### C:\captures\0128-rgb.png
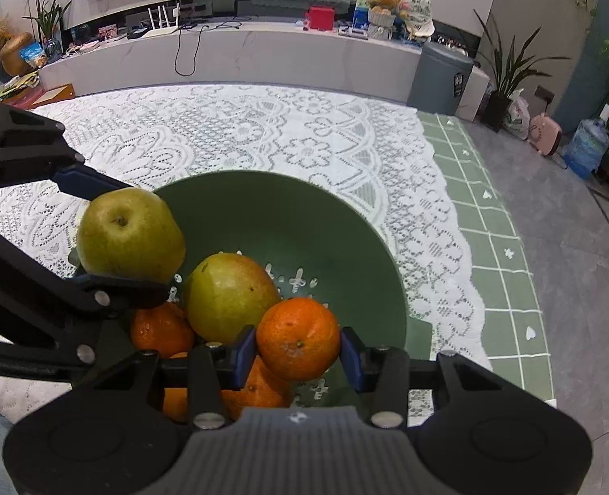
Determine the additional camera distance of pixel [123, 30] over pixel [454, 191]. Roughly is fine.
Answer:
Estimated 955 millimeters.
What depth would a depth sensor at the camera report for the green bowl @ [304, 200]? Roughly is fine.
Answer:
The camera is 208 millimeters from the green bowl @ [304, 200].
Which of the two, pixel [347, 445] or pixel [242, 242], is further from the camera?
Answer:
My answer is pixel [242, 242].
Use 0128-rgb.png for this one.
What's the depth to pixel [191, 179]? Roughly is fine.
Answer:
It's 200 millimeters away.
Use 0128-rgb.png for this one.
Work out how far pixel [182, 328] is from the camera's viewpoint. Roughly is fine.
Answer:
183 millimeters, roughly.
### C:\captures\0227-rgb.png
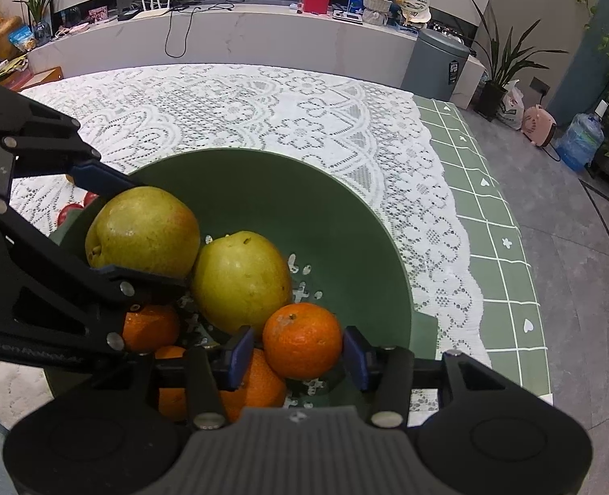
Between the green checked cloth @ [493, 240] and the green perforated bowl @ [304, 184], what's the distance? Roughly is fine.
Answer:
About 235 millimeters apart.
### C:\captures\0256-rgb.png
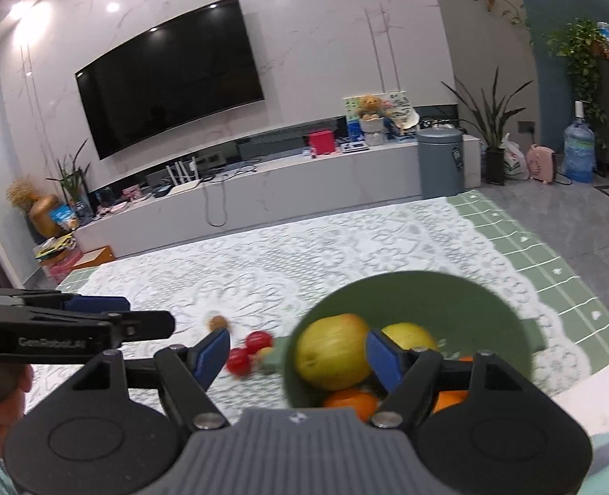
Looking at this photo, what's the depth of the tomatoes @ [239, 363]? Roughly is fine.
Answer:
Close to 306 millimeters.
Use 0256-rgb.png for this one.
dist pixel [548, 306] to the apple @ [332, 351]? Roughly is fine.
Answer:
Somewhere around 294 millimeters.
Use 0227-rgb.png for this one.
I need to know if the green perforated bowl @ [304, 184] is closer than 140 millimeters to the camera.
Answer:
Nope.
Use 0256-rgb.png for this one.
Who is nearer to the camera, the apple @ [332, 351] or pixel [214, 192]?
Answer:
The apple @ [332, 351], by the look of it.
